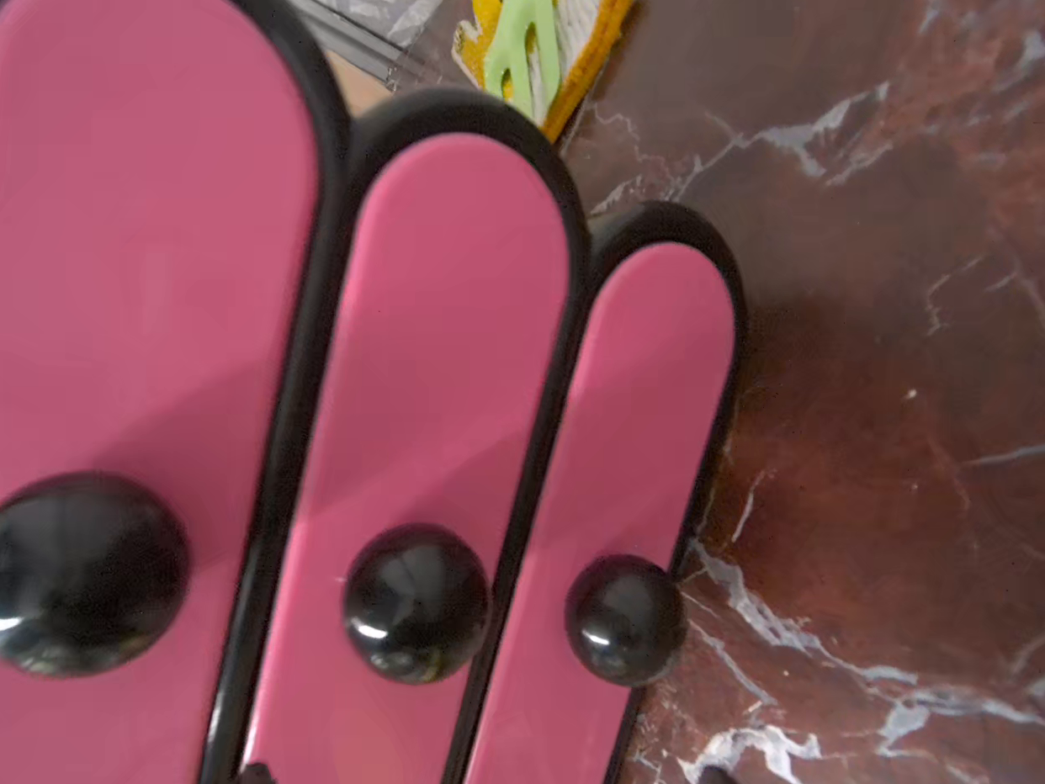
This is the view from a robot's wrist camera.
(1) Let me know the depth of the round black knobs. [inches] Round it.
Solution: 4
